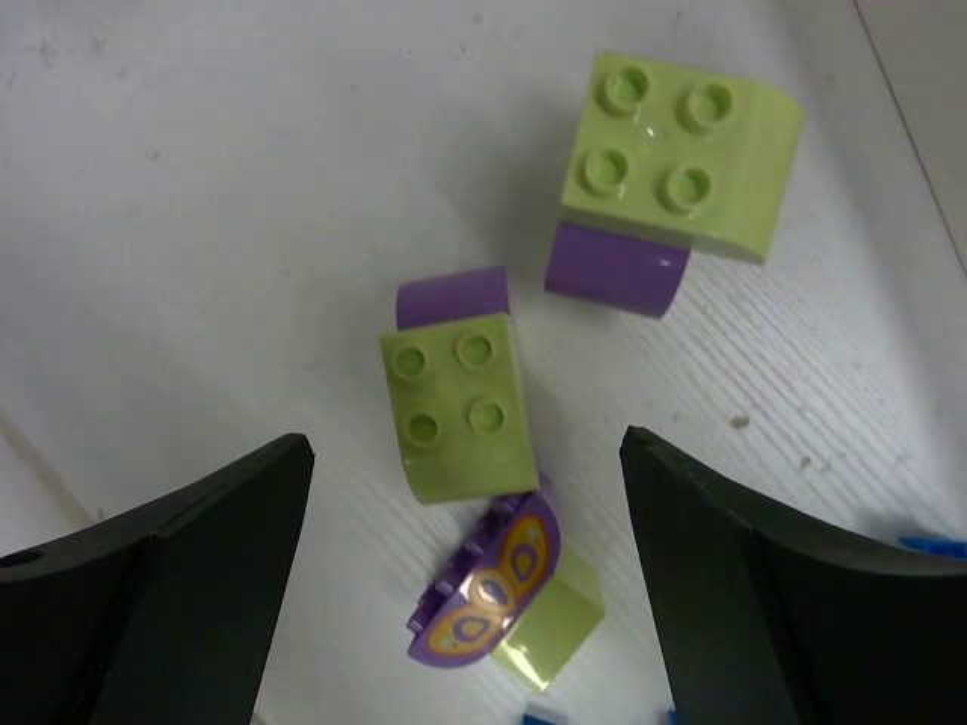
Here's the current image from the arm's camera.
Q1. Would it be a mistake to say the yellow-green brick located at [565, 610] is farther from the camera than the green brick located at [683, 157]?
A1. no

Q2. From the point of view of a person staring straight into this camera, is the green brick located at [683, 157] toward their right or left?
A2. left

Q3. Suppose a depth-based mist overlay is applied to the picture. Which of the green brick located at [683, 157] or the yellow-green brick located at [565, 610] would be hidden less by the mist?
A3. the green brick

